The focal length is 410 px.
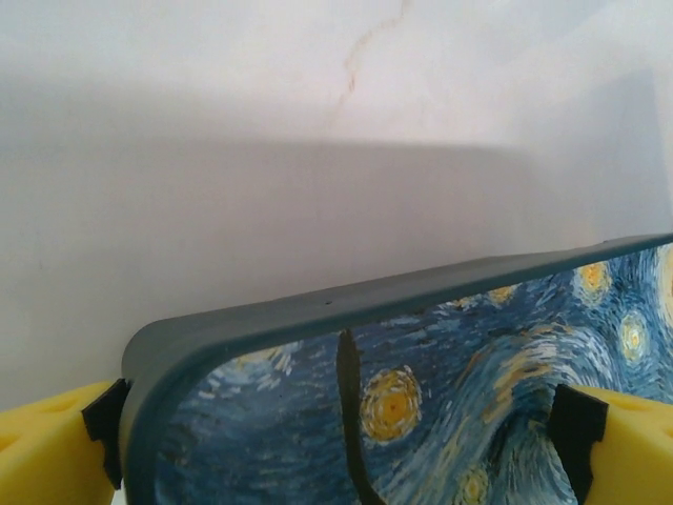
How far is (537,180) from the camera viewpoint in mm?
221

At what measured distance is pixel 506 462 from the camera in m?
0.085

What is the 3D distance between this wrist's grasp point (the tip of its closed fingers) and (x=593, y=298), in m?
0.068

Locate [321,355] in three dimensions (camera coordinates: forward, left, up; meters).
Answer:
(0.064, 0.003, -0.016)

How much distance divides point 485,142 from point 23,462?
0.202m

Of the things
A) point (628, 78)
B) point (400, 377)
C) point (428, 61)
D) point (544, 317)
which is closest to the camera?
point (400, 377)

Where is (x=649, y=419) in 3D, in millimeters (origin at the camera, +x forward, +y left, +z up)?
(71, -54, -29)

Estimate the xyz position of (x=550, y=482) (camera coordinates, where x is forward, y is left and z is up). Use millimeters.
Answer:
(90, -47, -51)

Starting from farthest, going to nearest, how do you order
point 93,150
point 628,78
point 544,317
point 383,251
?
point 628,78 → point 383,251 → point 93,150 → point 544,317

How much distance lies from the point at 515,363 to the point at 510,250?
0.129 meters

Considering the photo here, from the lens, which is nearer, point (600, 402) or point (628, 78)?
point (600, 402)

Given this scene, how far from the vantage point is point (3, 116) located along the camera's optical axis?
0.347 feet

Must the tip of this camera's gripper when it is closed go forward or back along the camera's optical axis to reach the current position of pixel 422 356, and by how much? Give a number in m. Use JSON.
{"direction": "back", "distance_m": 0.019}

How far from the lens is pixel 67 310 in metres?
0.110

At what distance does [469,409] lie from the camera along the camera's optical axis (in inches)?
3.12

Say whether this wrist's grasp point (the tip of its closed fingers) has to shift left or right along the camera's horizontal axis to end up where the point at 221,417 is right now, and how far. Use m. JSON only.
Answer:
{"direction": "left", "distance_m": 0.018}

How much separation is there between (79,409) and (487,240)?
17.3 cm

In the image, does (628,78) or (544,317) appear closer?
(544,317)

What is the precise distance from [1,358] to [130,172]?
5.8cm

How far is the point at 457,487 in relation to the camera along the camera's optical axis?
7.8cm

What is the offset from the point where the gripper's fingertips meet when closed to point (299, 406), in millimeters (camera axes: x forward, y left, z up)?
(-32, 7, 11)

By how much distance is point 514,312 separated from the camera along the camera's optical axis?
0.291 ft

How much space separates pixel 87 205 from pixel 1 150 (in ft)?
0.076

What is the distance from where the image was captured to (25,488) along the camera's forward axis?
0.062m

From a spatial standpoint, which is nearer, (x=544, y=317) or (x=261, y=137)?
(x=544, y=317)

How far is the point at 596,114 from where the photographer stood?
0.258 metres

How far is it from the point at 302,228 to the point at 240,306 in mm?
35
